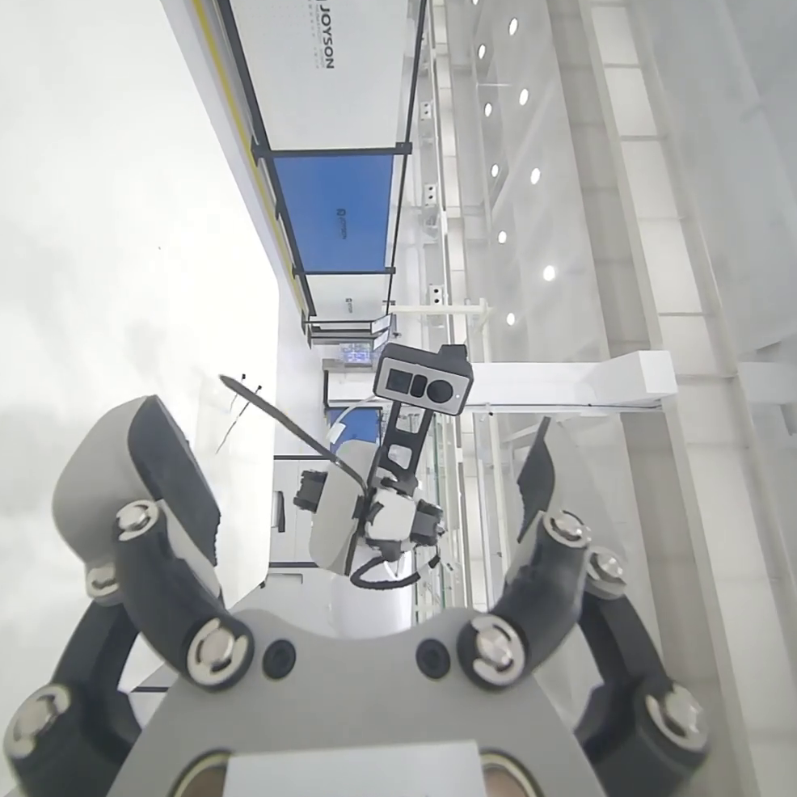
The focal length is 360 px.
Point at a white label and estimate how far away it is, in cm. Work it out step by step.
Pixel: (421, 771)
Opposite edges: (227, 771), (481, 771)
Apparent span = 481 − 227 = 254 px
Actual span ≈ 3.3 cm
Depth = focal length × actual span ÷ apparent span = 360 × 3.3 ÷ 254 = 4.7 cm
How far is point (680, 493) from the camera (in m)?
2.772
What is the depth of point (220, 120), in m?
1.947
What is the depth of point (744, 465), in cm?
246.2
